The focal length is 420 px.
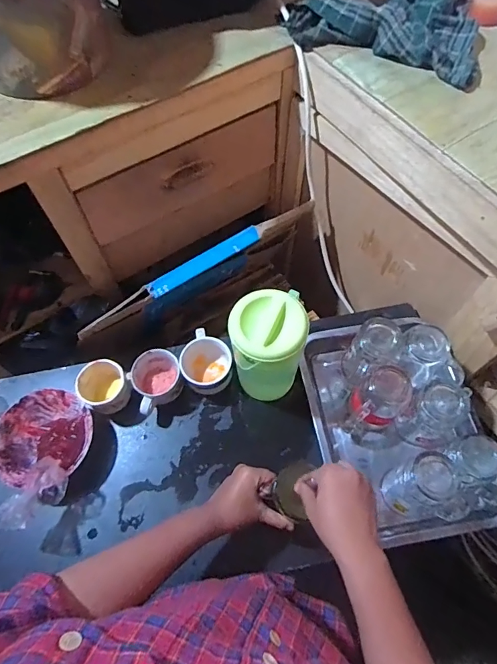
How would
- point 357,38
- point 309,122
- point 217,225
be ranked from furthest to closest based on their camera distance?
point 217,225 → point 309,122 → point 357,38

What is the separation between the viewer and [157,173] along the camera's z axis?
2.434ft

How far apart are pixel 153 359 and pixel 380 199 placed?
0.50 meters

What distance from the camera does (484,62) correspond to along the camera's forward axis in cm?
68.5

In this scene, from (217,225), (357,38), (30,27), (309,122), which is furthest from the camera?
(217,225)

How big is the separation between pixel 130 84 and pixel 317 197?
16.42 inches

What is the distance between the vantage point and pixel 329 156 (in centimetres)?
82.0

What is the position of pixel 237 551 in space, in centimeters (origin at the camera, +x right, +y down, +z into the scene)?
(-1.7, 33.8, 64.7)

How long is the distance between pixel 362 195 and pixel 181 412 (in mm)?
523

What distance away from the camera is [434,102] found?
2.089ft

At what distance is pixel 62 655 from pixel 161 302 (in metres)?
0.65

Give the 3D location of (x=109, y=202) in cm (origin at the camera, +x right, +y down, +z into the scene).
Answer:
(-24.3, -22.6, 73.6)

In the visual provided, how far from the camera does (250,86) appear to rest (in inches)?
27.80

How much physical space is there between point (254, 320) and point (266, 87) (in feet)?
1.46

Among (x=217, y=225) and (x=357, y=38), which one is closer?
(x=357, y=38)

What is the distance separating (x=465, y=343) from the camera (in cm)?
73.2

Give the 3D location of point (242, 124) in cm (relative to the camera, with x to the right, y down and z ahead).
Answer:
(-1.2, -38.2, 77.4)

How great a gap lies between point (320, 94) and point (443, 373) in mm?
522

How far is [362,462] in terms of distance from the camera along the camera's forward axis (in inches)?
27.30

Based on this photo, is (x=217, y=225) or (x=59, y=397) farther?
(x=217, y=225)

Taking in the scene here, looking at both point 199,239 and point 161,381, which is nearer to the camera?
point 161,381

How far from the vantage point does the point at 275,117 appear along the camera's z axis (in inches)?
32.36

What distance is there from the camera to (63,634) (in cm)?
25.5
